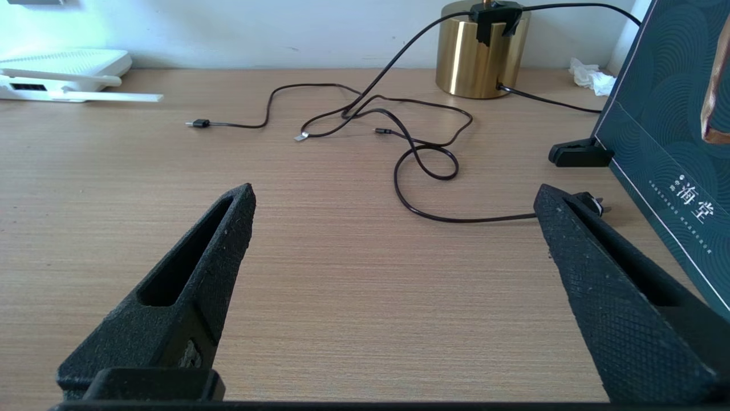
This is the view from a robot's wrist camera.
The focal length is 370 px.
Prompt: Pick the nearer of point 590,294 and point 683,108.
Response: point 590,294

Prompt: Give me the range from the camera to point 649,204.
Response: about 333 millimeters

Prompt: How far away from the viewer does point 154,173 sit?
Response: about 401 millimeters

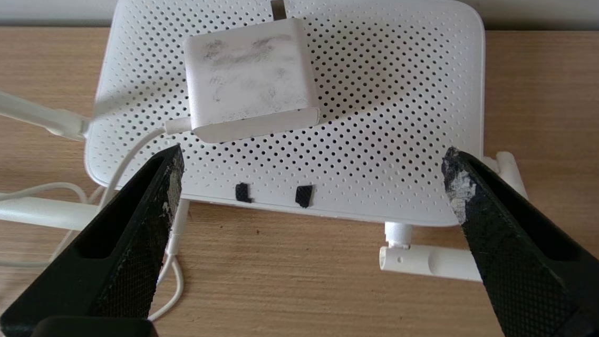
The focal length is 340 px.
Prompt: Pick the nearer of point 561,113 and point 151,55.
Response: point 151,55

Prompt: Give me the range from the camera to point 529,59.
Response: about 230 millimeters

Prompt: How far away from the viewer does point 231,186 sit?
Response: about 177 millimeters

